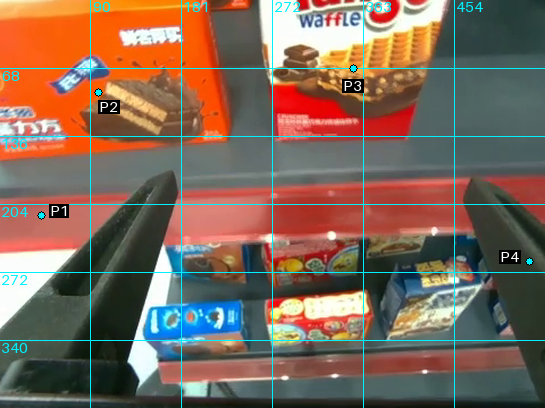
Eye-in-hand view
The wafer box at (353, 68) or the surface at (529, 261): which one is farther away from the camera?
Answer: The wafer box at (353, 68)
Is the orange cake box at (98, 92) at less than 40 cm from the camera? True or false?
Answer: True
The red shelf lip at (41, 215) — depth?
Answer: Approximately 25.0 cm
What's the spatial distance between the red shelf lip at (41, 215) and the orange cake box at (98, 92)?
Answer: Approximately 9.1 cm
